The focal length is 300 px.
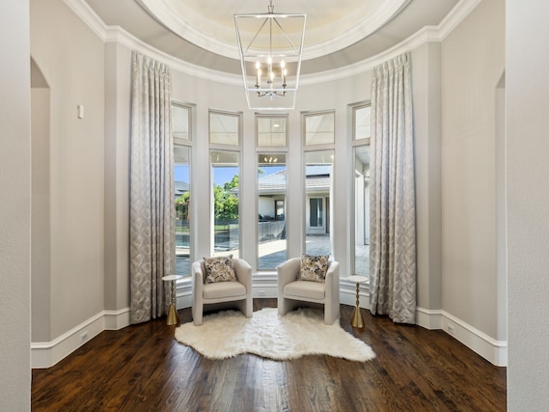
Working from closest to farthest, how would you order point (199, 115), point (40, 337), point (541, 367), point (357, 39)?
point (541, 367)
point (40, 337)
point (357, 39)
point (199, 115)

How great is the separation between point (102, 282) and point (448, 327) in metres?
4.19

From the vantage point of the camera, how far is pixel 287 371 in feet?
9.08

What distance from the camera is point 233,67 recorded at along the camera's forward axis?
15.7ft

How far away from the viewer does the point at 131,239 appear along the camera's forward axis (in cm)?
386

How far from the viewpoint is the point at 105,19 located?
3.52m

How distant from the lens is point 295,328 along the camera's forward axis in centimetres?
371

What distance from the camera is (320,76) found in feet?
16.5

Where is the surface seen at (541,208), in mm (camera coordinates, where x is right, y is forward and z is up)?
(884, 1019, -10)

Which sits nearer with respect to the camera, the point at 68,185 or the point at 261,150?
the point at 68,185

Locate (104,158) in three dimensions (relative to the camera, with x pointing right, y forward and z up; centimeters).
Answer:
(-209, 373, 58)

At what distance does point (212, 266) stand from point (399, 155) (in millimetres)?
2965

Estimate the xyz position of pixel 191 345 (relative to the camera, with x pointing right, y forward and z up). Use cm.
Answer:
(-90, 327, -151)

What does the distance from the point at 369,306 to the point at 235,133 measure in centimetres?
348

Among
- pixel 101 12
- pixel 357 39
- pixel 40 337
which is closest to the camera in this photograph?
pixel 40 337

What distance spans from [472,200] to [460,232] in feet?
1.33

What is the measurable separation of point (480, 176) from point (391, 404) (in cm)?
233

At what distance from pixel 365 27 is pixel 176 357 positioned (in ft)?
14.6

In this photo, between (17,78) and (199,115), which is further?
(199,115)

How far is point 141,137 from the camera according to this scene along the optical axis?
156 inches

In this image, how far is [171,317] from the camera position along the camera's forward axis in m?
3.90

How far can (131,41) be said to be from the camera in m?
3.88

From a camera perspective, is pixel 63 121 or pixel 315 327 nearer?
pixel 63 121
